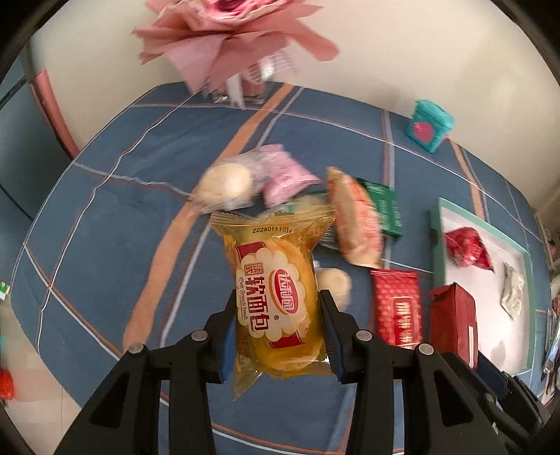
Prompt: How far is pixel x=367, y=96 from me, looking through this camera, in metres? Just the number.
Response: 0.384

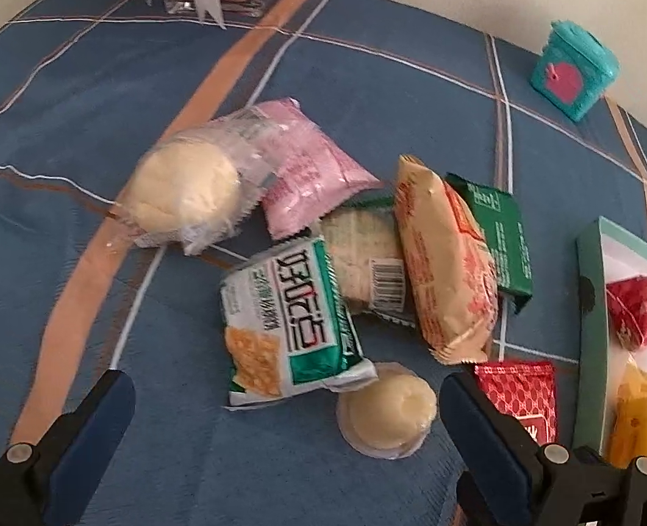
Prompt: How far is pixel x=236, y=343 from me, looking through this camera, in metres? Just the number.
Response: 0.156

